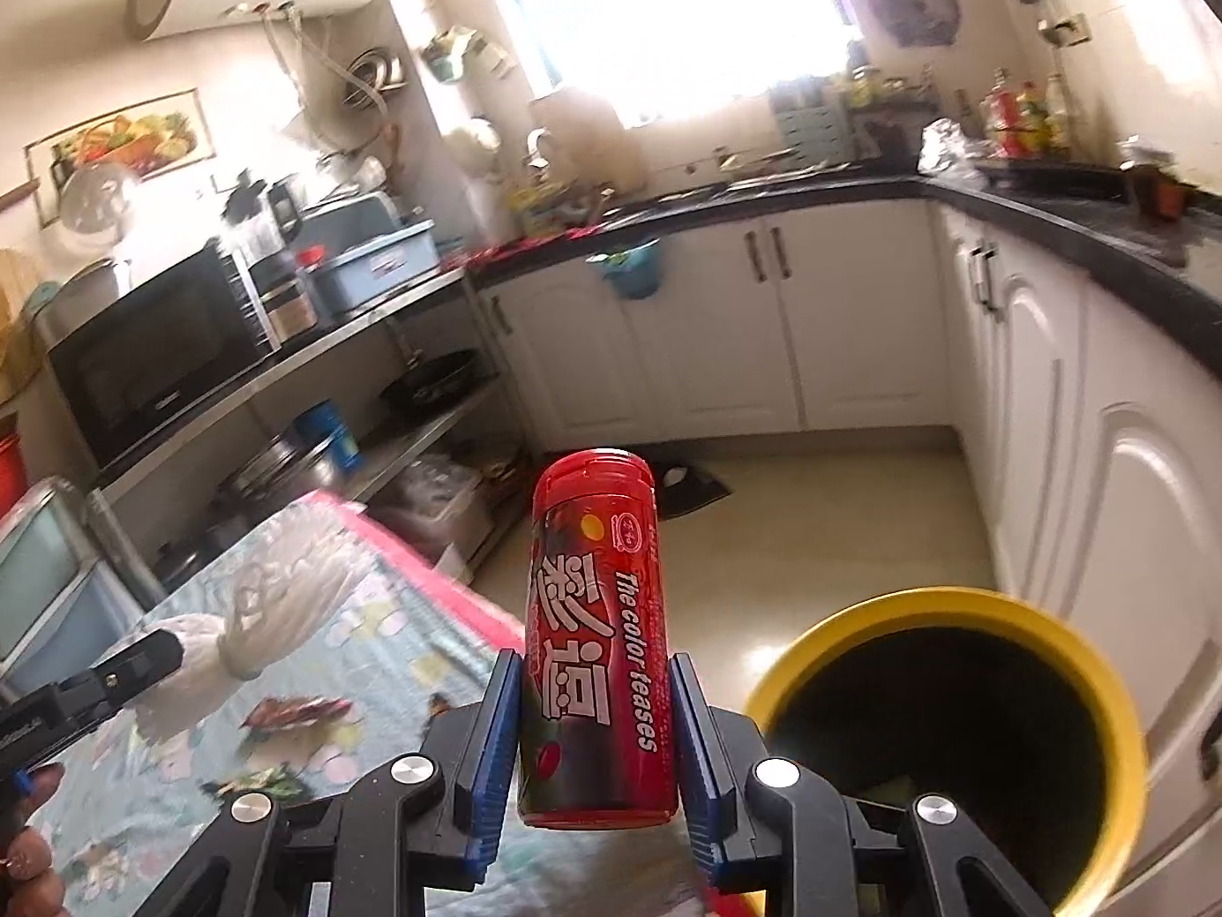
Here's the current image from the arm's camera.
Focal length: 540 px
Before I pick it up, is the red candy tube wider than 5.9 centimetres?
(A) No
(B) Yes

A

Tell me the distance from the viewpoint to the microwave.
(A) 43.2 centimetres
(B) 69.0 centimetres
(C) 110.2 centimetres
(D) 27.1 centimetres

B

